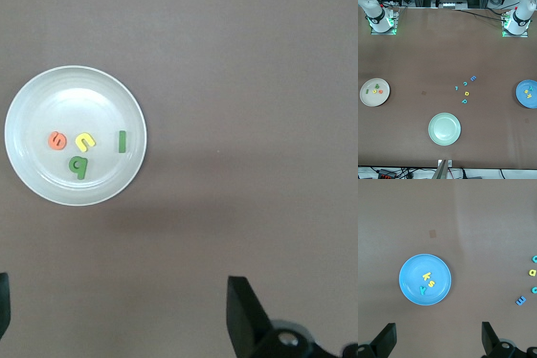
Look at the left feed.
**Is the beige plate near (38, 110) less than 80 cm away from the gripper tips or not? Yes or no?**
Yes.

